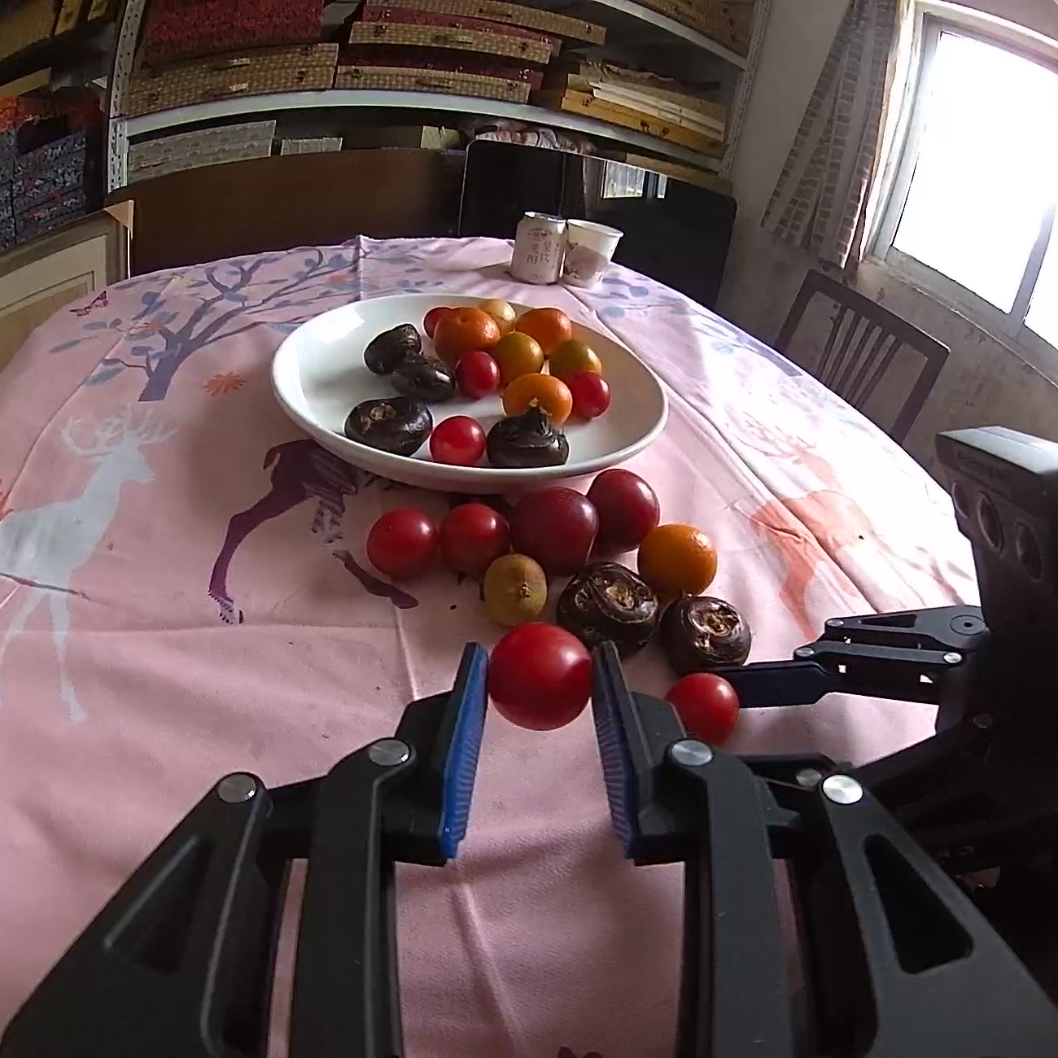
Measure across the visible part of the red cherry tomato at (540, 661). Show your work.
Physical size ≈ 2.8 cm
Opposite edges: (540, 622), (540, 731)
Apparent size = 731 - 622 = 109 px
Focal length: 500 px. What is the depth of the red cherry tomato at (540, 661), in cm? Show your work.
Distance from the camera = focal length × physical size / apparent size = 500 × 2.8 / 109 = 12.8 cm
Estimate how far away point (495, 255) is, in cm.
65.1
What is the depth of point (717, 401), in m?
0.405
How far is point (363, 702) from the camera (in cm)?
16.7
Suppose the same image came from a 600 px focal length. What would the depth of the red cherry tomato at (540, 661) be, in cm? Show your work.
Distance from the camera = focal length × physical size / apparent size = 600 × 2.8 / 109 = 15.4 cm
